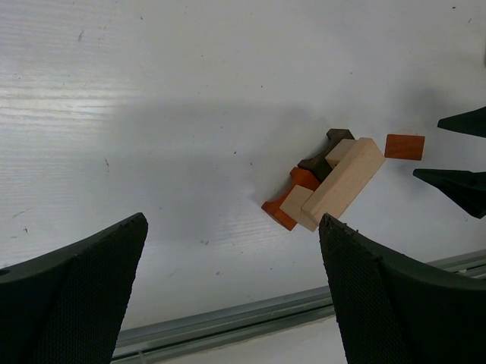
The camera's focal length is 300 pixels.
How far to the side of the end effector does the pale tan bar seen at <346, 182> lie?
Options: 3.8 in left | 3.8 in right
3.8 in right

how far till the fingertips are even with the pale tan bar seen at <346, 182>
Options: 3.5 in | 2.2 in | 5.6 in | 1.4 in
3.5 in

